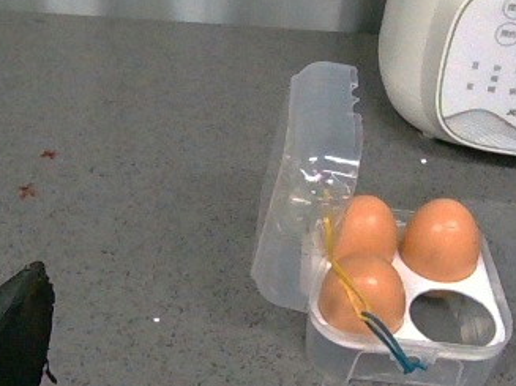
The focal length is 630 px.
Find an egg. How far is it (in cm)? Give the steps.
Location: (439, 248)
Opposite edges: (406, 230), (479, 250)
Size in the image = √((479 − 406)² + (250 − 230)²) = 76 px
Physical size ≈ 3.8 cm
Distance = focal length × physical size / size in the image = 630 × 3.8 / 76 = 31.5 cm
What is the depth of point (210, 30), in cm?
72.5
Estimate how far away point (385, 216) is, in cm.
33.6
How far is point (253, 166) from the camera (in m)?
0.474
